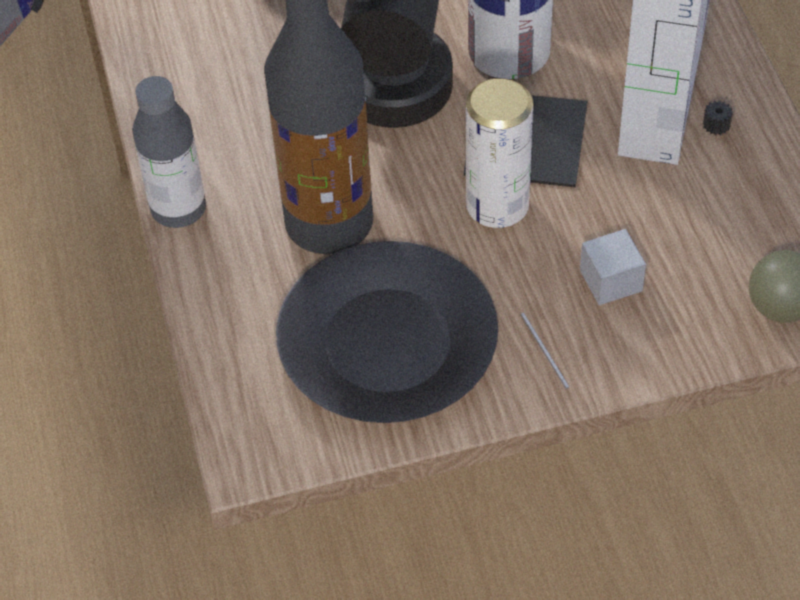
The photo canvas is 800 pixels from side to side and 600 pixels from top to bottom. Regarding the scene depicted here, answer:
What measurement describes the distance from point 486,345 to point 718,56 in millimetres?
391

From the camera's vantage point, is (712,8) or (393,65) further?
(712,8)

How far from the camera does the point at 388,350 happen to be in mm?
1448

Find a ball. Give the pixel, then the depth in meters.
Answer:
(777, 286), 1.415 meters

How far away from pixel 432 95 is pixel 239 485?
40.1cm

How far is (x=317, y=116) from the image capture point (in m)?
1.373

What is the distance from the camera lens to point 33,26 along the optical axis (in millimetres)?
2744

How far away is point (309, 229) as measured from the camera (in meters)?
1.489

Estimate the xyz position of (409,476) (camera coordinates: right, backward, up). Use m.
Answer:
(0.007, -1.408, -0.138)

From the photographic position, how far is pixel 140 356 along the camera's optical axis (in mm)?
2379

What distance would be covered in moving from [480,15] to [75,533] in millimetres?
970

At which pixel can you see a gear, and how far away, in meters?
(717, 118), 1.561 meters

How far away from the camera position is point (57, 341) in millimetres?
2397

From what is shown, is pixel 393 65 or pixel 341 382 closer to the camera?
pixel 341 382

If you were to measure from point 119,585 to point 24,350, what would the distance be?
382mm

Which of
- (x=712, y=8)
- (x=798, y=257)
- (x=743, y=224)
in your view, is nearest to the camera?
(x=798, y=257)

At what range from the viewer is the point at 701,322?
1459 millimetres

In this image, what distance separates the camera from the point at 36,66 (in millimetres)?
2695

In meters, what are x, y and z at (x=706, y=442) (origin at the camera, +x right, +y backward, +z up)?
(0.386, -2.273, -0.179)
